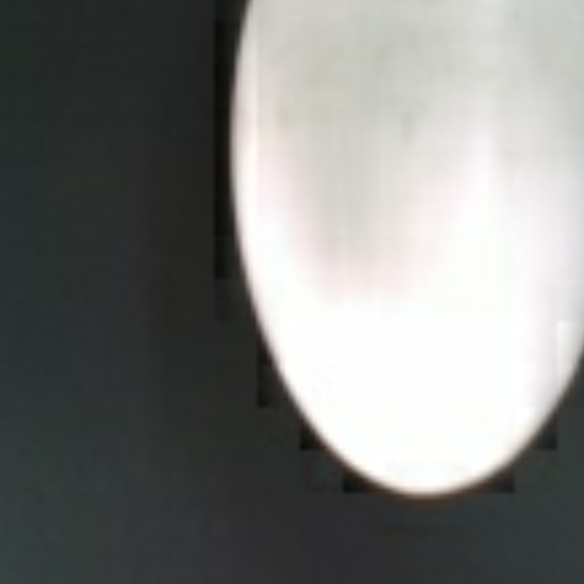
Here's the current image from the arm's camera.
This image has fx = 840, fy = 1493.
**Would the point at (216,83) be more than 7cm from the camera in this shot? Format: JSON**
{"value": true}

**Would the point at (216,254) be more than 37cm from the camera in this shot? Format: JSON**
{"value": false}

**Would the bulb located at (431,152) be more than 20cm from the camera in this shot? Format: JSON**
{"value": false}

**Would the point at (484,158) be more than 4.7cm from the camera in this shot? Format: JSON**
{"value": true}

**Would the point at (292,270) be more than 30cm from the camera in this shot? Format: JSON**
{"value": false}

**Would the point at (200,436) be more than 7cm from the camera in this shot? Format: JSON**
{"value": true}

